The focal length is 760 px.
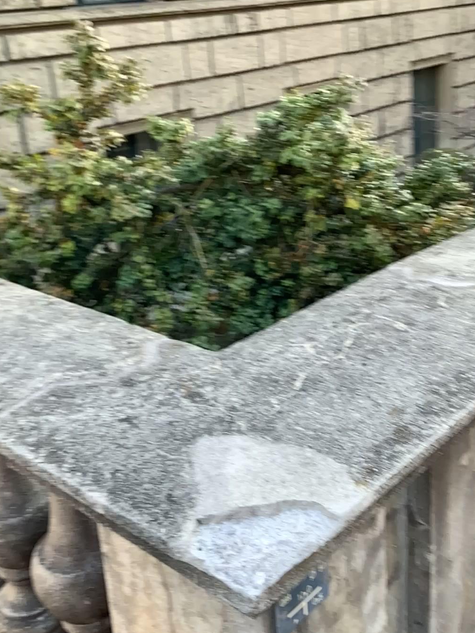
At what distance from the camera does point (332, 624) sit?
113 centimetres

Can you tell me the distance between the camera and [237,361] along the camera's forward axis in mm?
1213

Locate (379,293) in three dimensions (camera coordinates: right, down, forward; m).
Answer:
(0.27, -0.04, 1.44)

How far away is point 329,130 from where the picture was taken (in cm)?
261

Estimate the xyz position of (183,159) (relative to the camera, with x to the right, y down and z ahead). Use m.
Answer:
(-0.21, -0.63, 2.98)

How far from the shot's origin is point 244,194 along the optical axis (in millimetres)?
2980

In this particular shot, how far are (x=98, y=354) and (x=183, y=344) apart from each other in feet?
0.54

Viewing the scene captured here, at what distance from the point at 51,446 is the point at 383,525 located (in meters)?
0.53

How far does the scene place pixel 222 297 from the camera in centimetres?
283

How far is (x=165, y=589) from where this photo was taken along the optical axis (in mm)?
1115

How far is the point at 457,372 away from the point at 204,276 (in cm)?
174

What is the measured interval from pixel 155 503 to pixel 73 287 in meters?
1.96

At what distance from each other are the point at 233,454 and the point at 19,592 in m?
1.20

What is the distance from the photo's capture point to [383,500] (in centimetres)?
107

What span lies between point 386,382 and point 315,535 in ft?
1.09

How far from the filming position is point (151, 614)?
1.19 m

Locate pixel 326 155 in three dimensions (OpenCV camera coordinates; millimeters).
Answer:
(312, -568, 2649)

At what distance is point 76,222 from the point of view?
2787 millimetres
